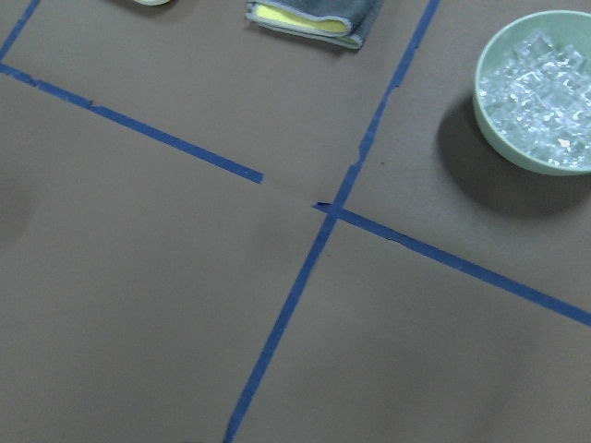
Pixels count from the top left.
(1) Can you tell if pixel <540, 281> is more than 80 centimeters away from the camera? Answer yes or no.
Solution: No.
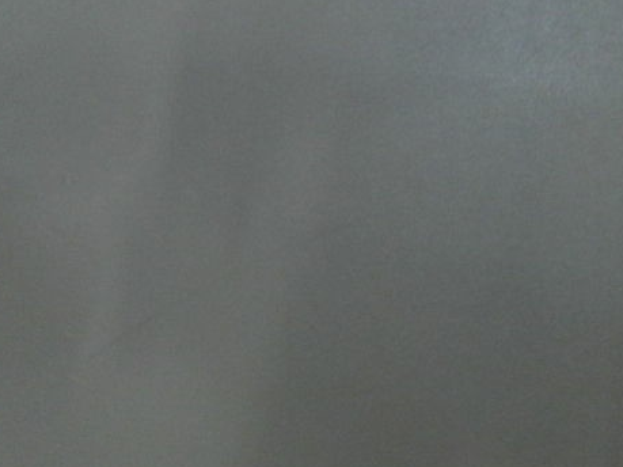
(2) Can you tell if pixel <395, 357> is more than 60 centimeters away from the camera? Answer yes or no.
Solution: No.
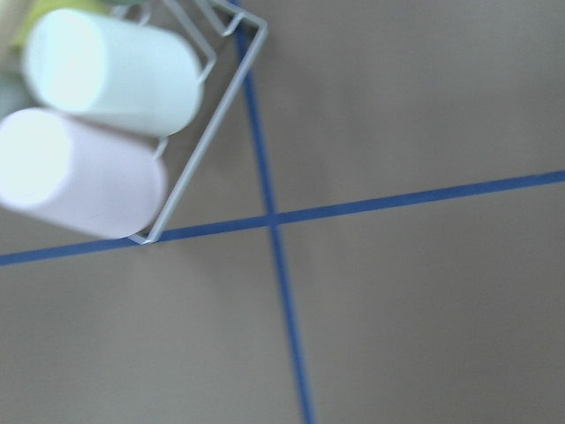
(3) Can you tell if pixel <158, 394> is more than 70 centimeters away from the camera? Answer yes or no.
Solution: No.
